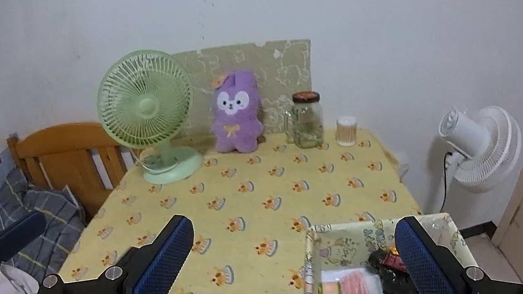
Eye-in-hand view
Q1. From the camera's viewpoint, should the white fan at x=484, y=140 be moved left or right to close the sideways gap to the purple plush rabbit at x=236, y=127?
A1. left

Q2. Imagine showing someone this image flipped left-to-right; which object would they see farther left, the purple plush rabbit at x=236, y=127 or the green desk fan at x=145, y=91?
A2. the purple plush rabbit

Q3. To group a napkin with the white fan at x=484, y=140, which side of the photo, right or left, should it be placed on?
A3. right

